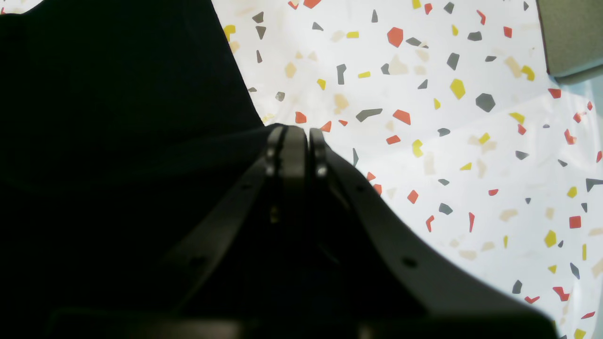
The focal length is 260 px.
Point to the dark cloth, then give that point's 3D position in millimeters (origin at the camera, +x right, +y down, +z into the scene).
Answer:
(118, 117), at (-116, -33, 162)

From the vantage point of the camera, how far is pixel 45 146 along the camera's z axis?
15.6cm

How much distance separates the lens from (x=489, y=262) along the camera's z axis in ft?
0.627

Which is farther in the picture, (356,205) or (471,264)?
(471,264)

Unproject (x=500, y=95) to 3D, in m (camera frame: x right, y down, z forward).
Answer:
(0.152, -0.057, 0.196)

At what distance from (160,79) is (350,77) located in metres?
0.130

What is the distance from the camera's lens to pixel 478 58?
19.5cm

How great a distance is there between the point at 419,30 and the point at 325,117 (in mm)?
97

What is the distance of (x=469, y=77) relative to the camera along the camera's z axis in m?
0.194

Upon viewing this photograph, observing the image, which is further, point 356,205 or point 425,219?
point 425,219

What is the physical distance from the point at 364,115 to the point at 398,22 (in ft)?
0.247

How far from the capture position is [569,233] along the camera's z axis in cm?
19.6

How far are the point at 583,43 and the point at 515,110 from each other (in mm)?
58

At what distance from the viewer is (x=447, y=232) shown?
19.0 centimetres

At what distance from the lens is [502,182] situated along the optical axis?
0.636ft

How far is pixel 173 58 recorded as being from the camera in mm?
178

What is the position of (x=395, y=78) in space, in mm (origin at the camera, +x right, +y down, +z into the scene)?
(69, -68, 190)
